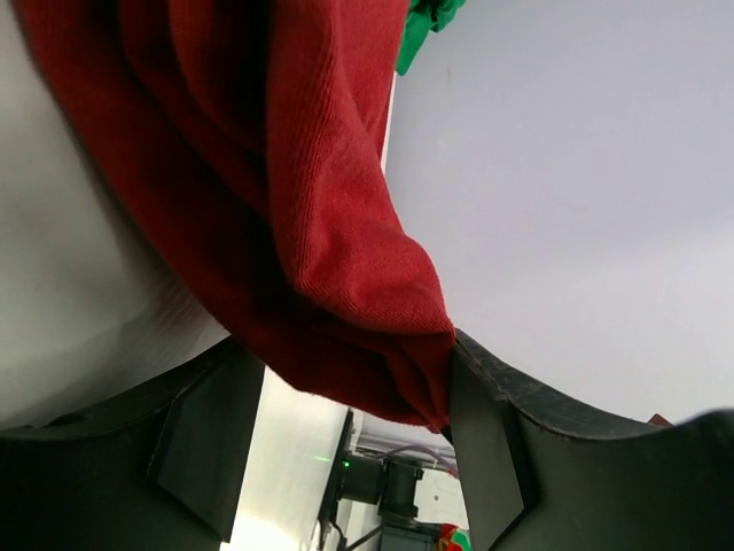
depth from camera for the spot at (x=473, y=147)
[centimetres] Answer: ~68.6 centimetres
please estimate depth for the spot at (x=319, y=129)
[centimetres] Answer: ~8.0 centimetres
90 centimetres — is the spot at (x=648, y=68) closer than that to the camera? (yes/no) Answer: yes
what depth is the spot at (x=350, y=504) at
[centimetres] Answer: ~75.5 centimetres
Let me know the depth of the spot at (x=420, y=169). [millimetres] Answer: ~714 millimetres
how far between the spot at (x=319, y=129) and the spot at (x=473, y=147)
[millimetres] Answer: ~654 millimetres
